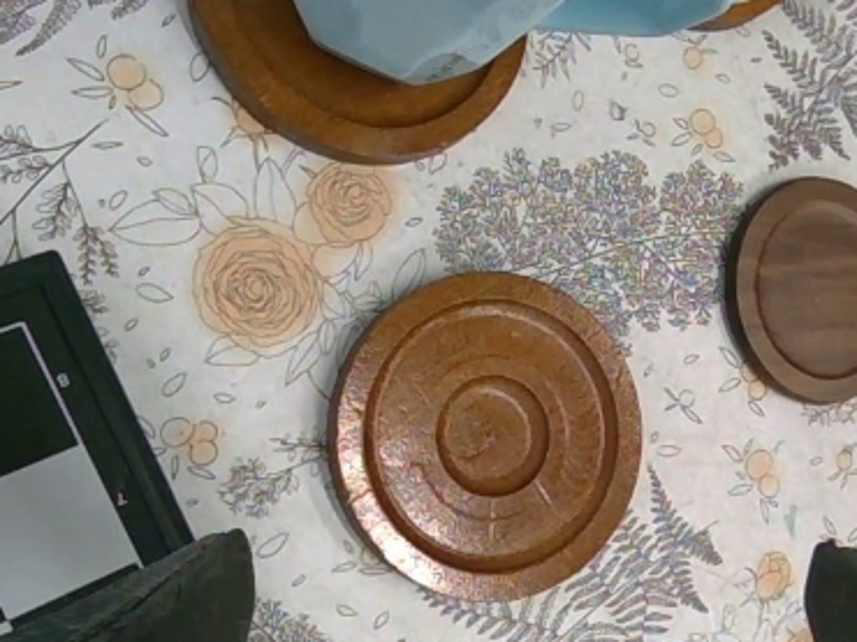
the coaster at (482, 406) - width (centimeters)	10.8
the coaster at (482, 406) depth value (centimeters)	33.5
